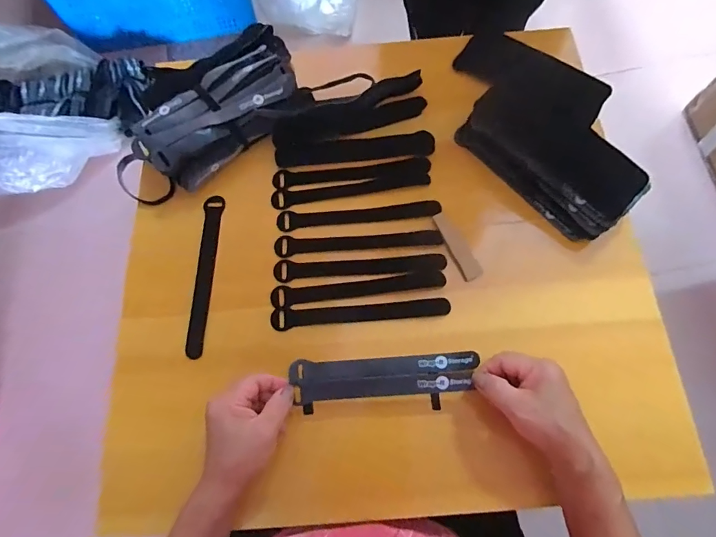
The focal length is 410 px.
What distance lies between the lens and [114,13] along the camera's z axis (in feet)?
3.779

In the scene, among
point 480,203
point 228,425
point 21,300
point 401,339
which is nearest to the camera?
point 228,425

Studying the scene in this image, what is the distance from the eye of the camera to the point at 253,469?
0.357 metres

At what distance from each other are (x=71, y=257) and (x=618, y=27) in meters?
2.027

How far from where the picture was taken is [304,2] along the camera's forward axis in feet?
3.643

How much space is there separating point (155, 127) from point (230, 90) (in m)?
0.100

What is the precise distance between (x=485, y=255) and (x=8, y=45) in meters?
1.333

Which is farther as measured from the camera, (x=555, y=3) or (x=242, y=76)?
(x=555, y=3)

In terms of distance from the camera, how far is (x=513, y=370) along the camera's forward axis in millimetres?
383

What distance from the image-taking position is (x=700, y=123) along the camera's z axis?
3.486ft

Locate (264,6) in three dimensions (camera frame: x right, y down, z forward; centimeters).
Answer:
(-26.3, -74.0, 115.9)

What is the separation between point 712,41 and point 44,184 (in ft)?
6.850

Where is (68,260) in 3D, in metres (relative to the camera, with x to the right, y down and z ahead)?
(-0.778, -0.021, 1.103)

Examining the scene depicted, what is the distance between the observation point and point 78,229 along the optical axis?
1.113 metres

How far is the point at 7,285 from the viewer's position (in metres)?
1.021

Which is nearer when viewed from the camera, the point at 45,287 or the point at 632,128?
the point at 45,287

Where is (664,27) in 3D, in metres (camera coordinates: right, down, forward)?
(1.106, -0.870, 1.480)

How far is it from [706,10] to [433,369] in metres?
1.835

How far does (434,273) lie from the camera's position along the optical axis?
0.472 meters

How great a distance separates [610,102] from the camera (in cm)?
138.4

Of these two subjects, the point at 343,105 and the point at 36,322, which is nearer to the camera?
the point at 343,105

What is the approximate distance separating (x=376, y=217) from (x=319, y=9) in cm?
87.8

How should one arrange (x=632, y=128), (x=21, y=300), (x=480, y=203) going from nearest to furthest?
1. (x=480, y=203)
2. (x=21, y=300)
3. (x=632, y=128)
